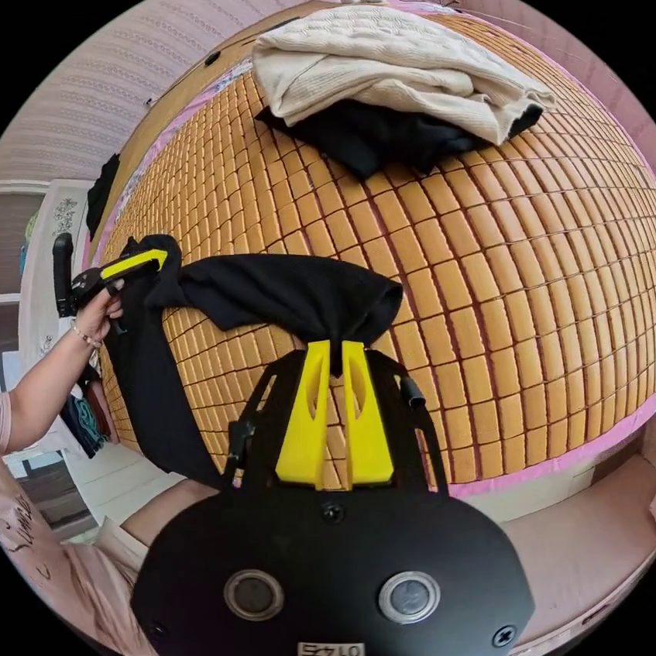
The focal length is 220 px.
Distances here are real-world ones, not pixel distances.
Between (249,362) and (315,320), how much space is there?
94mm

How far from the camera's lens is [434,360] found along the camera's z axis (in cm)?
14.5

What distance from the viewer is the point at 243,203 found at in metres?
0.221

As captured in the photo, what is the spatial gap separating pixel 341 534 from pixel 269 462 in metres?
0.031

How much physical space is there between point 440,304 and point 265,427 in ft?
0.447

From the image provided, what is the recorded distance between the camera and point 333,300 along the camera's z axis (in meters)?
0.165

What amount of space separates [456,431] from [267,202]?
10.83 inches

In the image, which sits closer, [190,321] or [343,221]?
[343,221]

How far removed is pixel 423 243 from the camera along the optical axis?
0.479ft

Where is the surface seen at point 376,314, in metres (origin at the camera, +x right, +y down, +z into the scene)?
(0.035, -0.010, 0.152)

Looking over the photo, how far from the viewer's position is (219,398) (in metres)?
0.241

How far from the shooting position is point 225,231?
9.06 inches

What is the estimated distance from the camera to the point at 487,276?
0.418 feet

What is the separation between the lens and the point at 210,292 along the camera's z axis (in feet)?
0.735

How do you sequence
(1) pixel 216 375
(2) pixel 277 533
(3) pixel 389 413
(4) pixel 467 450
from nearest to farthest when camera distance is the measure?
(2) pixel 277 533
(3) pixel 389 413
(4) pixel 467 450
(1) pixel 216 375

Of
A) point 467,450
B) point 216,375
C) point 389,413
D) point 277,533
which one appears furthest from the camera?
point 216,375

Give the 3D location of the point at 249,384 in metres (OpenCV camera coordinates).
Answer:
(-0.084, 0.059, 0.218)

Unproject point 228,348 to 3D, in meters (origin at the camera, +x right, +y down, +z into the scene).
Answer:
(-0.112, 0.022, 0.229)

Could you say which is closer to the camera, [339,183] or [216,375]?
[339,183]

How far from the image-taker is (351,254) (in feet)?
0.557

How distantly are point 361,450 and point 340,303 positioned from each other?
117 millimetres

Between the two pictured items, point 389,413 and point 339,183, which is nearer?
point 389,413

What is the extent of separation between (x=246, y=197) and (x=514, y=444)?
35.7 centimetres
